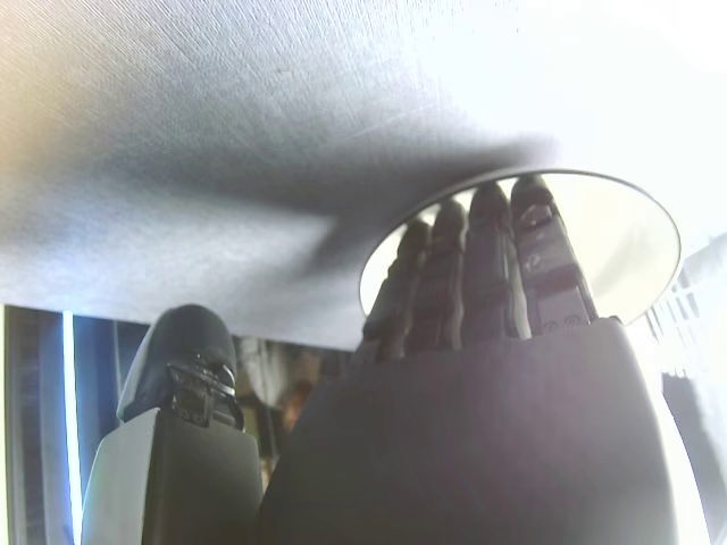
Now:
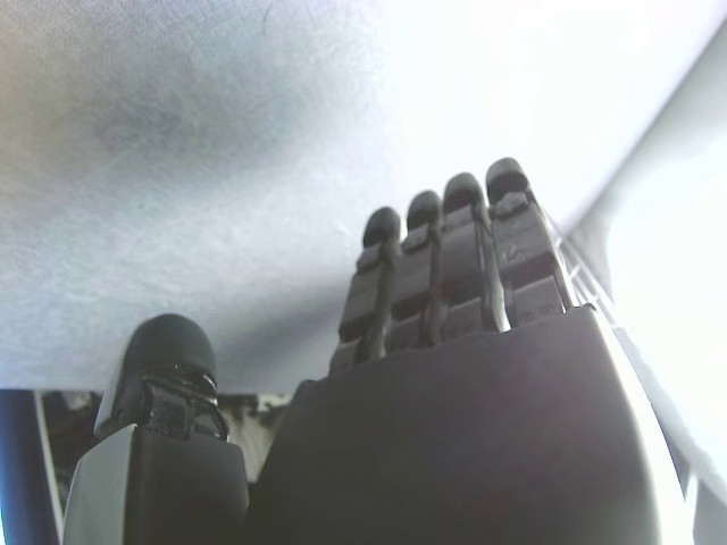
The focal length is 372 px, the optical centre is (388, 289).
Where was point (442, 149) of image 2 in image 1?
[671, 175]
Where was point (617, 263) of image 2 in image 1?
out of view
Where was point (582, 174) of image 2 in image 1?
out of view
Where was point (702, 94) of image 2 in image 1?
out of view
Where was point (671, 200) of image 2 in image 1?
out of view
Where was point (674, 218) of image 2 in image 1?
out of view
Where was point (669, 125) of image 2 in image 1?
out of view
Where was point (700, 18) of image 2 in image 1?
out of view
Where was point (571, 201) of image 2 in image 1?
out of view
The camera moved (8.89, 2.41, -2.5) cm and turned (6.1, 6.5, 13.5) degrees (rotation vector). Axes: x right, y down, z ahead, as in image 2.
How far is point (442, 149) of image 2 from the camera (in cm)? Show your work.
Match in image 1: (671, 175)
Lens distortion: small
Corrected for the turn = (671, 175) rotated by (-6.1, -6.5, -13.5) degrees = (576, 172)
Shift in x = 576 - 442 = 134 px
Pixels from centre = 576 - 388 = 188 px
Depth = (focal length · move right - pixels from centre · move ahead) / shift = (372 · 8.89 - 188 · (-2.5)) / 134 = (3307.08 - (-470)) / 134 = 3777.08 / 134 = 28.2 cm
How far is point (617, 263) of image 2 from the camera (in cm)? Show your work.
Match in image 1: out of view, so can't triangulate
Estimated depth ≈ 57.5 cm
